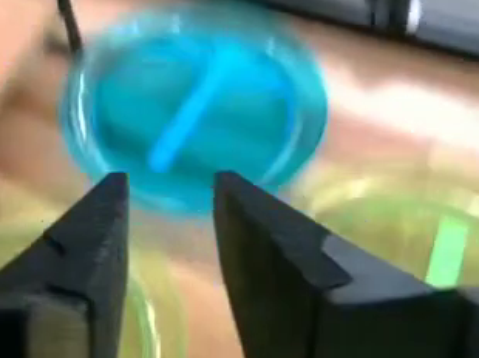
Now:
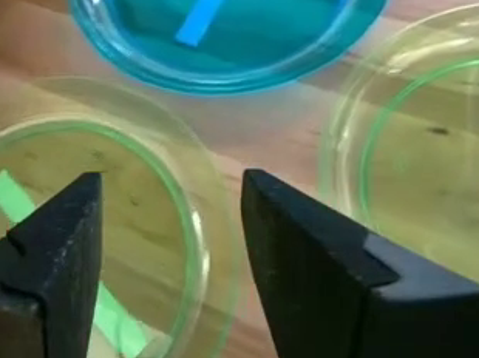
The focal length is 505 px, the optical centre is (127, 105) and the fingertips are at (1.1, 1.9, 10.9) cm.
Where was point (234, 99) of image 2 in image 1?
[191, 219]
